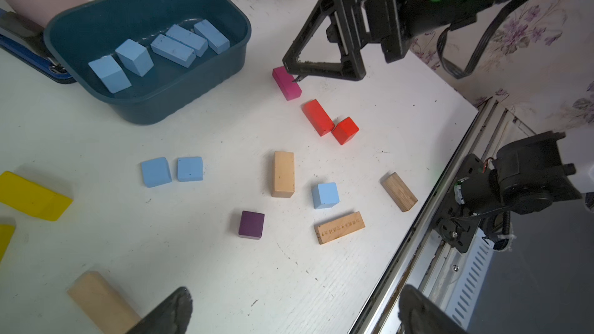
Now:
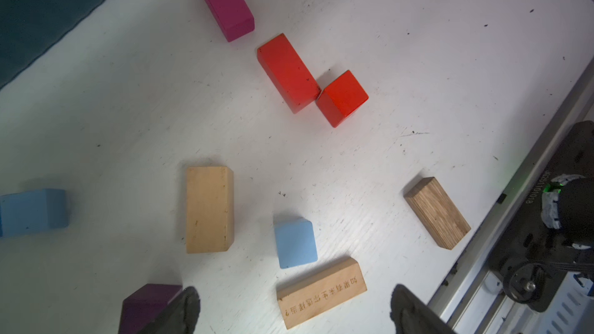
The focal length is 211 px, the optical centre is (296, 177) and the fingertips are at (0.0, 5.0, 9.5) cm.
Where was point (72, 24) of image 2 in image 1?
[206, 91]
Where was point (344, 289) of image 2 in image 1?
[352, 225]
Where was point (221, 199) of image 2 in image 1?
[291, 167]
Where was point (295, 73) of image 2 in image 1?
[321, 116]
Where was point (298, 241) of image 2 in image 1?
[329, 191]
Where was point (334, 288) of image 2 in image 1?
[347, 223]
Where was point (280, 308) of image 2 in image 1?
[317, 235]
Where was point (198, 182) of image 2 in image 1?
[280, 157]
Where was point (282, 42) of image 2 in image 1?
[315, 102]
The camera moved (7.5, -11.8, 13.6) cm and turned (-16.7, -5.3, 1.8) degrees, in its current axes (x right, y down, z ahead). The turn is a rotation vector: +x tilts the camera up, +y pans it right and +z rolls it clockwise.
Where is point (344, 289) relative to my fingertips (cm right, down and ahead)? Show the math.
Same point in image 1: (352, 225)
Lens distortion: small
Without the rotation = (352, 225) rotated by (16.7, 5.3, -1.8) degrees = (373, 161)
Disparity in y = 161 - 289 = -128 px
Pixels from centre = 161 - 177 = -16 px
Depth = (focal length * move down - pixels from centre * move ahead) / disparity = (211 * (-11.8) - (-16) * 13.6) / (-128) = (-2489.8 - (-217.6)) / (-128) = -2272.2 / (-128) = 17.8 cm
Right of the camera: about 4.0 cm
Down from the camera: about 8.8 cm
Offset = (right, down, depth) - fingertips = (4.0, 8.8, 17.8) - (0.0, 5.0, 9.5) = (4.0, 3.8, 8.3) cm
Would the fingertips close on that exact spot? no
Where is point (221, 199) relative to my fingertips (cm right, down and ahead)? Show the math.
Same point in image 1: (291, 167)
Lens distortion: small
Without the rotation = (291, 167) rotated by (16.7, 5.3, -1.8) degrees = (310, 102)
Disparity in y = 102 - 199 = -97 px
Pixels from centre = 102 - 177 = -75 px
Depth = (focal length * move down - pixels from centre * move ahead) / disparity = (211 * (-11.8) - (-75) * 13.6) / (-97) = (-2489.8 - (-1020)) / (-97) = -1469.8 / (-97) = 15.2 cm
Right of the camera = (x - centre x) * depth / focal length = (221 - 296) * 15.2 / 211 = -5.4 cm
Down from the camera = (y - centre y) * depth / focal length = (199 - 177) * 15.2 / 211 = 1.6 cm
Offset = (right, down, depth) - fingertips = (-5.4, 1.6, 15.2) - (0.0, 5.0, 9.5) = (-5.4, -3.4, 5.7) cm
Would the fingertips close on that exact spot? no
